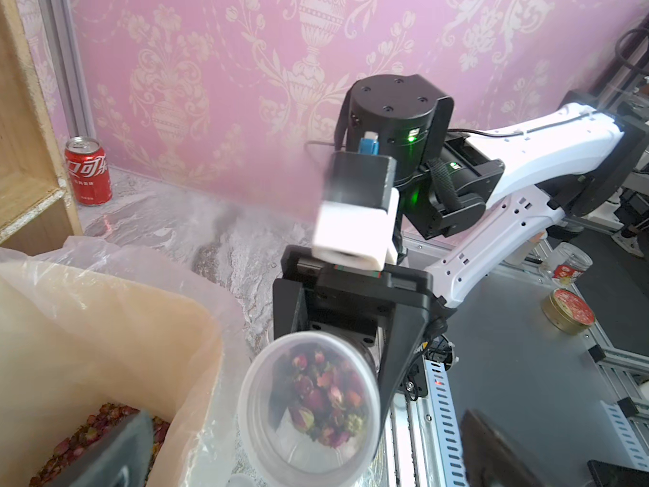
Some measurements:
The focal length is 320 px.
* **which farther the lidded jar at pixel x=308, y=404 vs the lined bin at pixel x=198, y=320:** lined bin
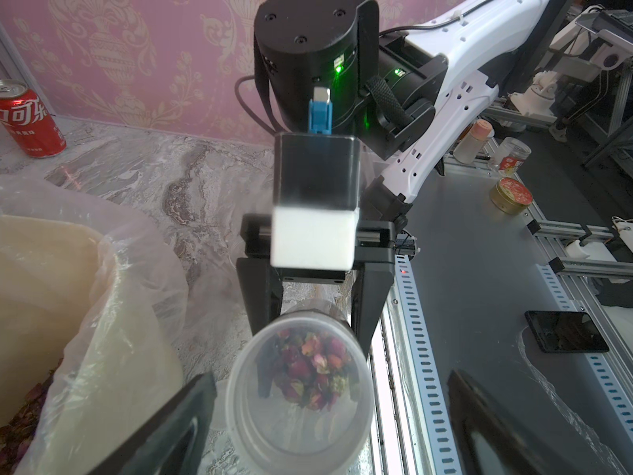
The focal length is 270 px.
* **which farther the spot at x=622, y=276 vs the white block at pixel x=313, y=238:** spot at x=622, y=276
